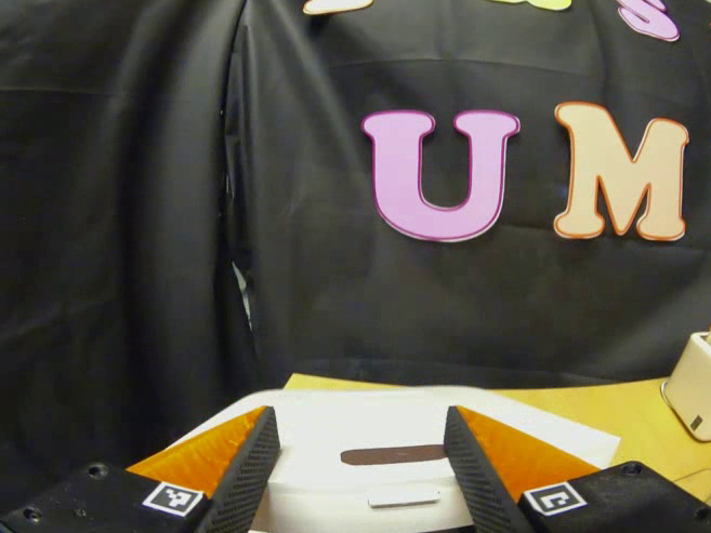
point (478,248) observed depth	631 mm
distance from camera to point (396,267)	682 mm
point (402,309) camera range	697 mm
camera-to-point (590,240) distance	553 mm
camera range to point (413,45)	567 mm
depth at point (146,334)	543 mm
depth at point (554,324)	611 mm
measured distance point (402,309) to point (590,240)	413 mm
